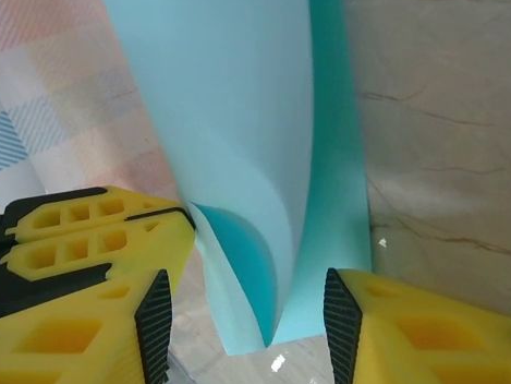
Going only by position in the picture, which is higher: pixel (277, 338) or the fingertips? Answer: In the picture, the fingertips appear higher than pixel (277, 338).
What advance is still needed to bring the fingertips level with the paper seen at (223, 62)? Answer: Around 34 millimetres to go.
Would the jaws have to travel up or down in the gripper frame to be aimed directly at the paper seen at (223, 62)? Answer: It's up.
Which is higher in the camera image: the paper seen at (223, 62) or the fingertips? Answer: In the camera image, the paper seen at (223, 62) appears higher than the fingertips.
